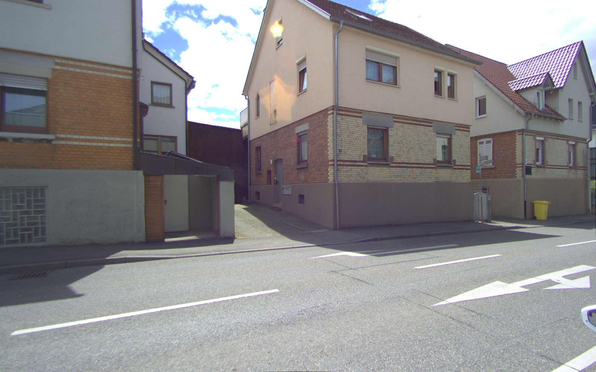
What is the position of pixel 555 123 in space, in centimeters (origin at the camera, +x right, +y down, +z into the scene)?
(1664, -404, 1991)

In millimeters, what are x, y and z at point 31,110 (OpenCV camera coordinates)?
(-6584, -1821, 7478)

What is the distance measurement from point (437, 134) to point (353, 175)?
5.94 metres

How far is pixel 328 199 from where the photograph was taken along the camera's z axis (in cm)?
1145

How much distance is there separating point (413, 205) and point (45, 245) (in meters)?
12.7

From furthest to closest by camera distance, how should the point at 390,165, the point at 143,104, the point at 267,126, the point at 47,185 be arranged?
the point at 267,126 → the point at 390,165 → the point at 143,104 → the point at 47,185

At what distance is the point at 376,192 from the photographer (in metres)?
12.5

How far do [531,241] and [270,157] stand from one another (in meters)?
11.5

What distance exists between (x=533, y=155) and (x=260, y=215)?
18246 mm

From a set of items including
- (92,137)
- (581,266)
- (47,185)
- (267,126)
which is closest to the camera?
(581,266)

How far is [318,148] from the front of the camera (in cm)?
1213

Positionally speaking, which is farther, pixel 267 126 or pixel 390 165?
pixel 267 126

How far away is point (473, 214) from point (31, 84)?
18.0m

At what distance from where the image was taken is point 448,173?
14.8 meters

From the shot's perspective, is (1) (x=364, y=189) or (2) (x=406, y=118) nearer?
(1) (x=364, y=189)

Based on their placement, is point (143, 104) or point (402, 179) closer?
point (143, 104)

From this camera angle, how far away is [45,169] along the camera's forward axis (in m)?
7.28

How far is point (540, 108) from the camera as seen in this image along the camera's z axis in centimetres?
1909

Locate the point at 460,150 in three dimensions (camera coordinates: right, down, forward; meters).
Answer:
(8.01, -1.80, 15.26)

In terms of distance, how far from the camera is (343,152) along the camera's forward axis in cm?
1169

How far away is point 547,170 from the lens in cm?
1971

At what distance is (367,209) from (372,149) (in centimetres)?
252

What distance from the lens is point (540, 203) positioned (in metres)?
17.8
